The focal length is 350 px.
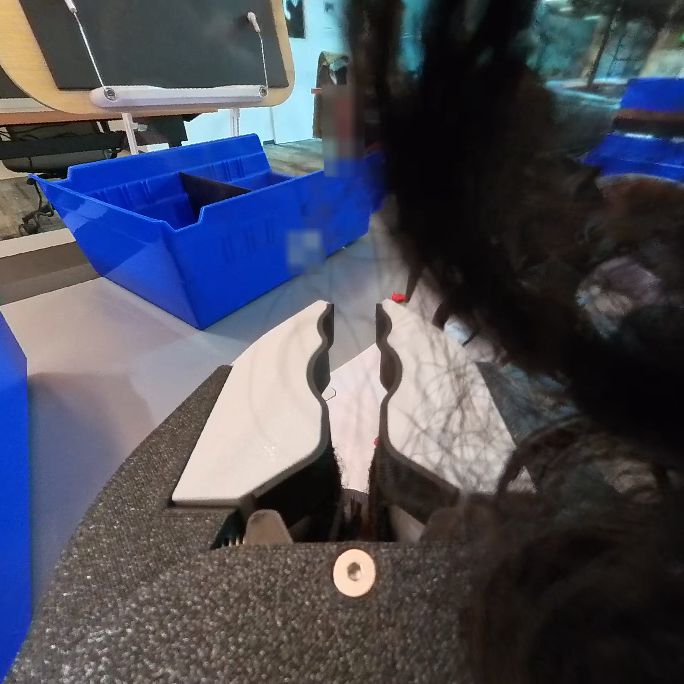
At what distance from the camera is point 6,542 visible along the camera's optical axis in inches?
6.02

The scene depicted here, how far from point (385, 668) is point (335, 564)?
1.3 centimetres

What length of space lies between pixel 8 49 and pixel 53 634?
511 mm

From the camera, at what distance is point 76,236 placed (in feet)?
1.172

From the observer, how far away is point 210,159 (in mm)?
454

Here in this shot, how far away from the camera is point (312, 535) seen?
0.574 ft

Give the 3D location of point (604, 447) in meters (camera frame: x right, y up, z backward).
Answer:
(0.048, -0.019, -0.062)

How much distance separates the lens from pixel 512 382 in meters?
0.084

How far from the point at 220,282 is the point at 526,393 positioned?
26.9cm

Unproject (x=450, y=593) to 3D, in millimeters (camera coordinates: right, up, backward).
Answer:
(15, -34, -49)

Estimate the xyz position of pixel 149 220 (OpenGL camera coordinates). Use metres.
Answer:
(-0.129, 0.083, -0.239)

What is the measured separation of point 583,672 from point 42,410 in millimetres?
302

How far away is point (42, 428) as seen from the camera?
0.232 metres

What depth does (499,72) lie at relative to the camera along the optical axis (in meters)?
0.049

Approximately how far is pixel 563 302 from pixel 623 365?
1.2 centimetres

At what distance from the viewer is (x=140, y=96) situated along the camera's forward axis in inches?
15.44

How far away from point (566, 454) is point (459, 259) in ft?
0.189

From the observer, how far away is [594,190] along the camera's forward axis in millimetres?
48
